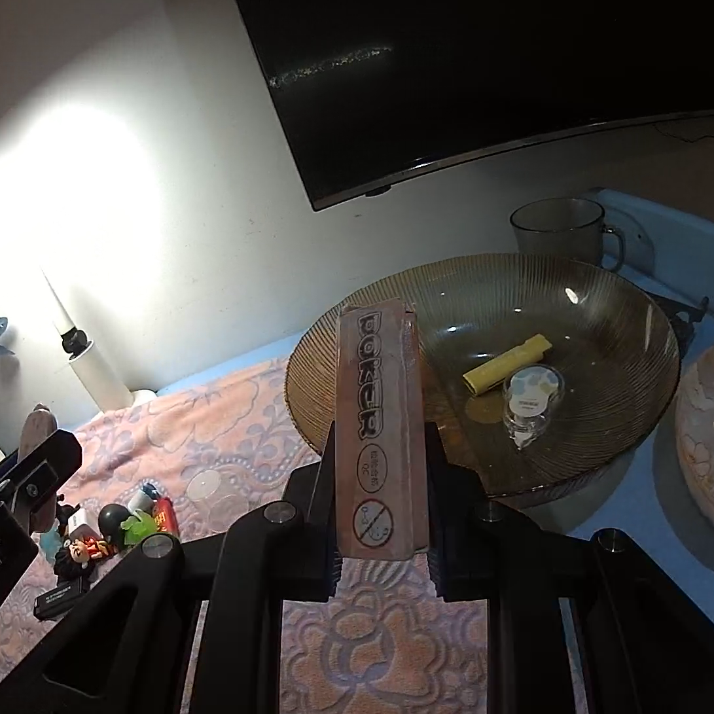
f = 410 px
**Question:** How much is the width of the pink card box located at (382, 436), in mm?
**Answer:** 20

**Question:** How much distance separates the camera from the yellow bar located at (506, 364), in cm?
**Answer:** 31.7

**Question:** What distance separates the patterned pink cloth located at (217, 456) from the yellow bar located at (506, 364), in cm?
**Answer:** 27.0

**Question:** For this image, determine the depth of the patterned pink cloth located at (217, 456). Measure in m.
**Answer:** 0.343

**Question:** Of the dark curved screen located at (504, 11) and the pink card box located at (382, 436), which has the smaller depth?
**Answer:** pink card box

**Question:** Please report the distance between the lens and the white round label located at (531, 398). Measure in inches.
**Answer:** 10.8

